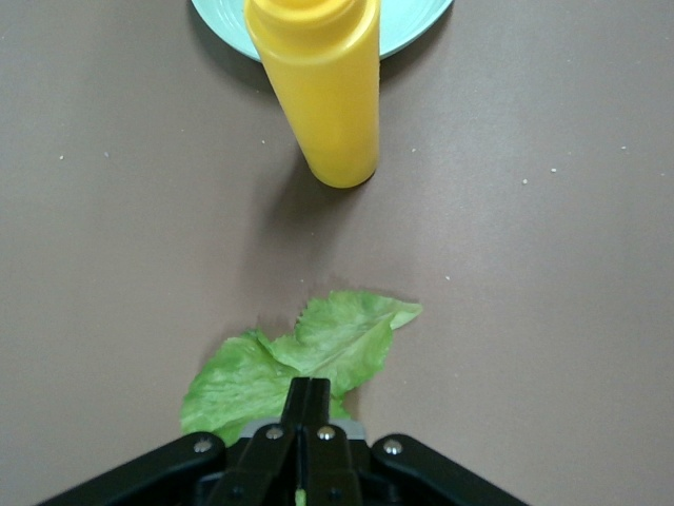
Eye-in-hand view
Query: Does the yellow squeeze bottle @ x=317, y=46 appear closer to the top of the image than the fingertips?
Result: Yes.
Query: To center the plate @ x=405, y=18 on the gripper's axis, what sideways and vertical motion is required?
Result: It's 5.8cm to the right and 20.8cm up in the gripper's frame.
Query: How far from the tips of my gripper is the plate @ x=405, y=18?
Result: About 25.7cm straight-line.
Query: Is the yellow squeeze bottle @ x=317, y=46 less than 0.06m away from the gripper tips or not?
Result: no
